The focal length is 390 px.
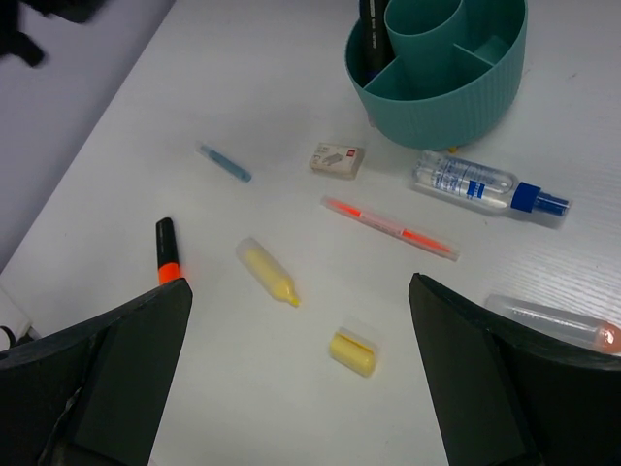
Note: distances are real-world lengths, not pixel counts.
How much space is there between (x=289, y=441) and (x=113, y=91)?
0.682 m

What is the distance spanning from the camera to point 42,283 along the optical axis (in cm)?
57.8

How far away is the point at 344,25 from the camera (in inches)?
19.81

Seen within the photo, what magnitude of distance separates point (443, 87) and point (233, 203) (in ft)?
0.876

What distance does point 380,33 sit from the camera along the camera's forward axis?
13.13 inches

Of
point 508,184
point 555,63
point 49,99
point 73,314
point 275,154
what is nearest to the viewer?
point 508,184

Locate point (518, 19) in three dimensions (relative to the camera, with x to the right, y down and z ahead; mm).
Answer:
(164, -172, 302)

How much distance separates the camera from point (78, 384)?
79mm

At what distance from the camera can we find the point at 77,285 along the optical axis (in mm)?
541

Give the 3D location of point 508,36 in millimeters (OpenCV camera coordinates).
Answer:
(168, -170, 324)

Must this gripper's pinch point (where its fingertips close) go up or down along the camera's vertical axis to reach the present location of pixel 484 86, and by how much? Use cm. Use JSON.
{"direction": "up", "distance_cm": 13.3}

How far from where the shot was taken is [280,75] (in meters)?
0.520

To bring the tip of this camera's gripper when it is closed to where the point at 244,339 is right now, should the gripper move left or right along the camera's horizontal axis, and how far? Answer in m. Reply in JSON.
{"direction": "left", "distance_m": 0.065}

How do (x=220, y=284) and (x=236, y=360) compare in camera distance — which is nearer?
(x=236, y=360)

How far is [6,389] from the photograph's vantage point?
2.39 inches

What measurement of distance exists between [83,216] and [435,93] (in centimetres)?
54.1

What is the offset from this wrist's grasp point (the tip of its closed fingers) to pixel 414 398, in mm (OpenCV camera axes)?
(88, 112, 158)

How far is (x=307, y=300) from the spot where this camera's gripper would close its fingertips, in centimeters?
23.5

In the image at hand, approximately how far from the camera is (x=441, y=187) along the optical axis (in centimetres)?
34.9

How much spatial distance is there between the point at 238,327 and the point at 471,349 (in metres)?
0.338

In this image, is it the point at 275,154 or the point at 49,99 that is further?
the point at 49,99

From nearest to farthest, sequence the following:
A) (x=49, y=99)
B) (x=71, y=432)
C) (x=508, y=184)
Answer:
(x=71, y=432)
(x=508, y=184)
(x=49, y=99)

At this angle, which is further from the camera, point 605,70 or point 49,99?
point 49,99

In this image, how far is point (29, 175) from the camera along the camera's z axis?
64.5cm

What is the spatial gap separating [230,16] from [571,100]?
20.67 inches

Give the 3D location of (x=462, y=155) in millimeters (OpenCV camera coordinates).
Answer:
(144, -76, 366)

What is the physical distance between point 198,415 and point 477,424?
360mm
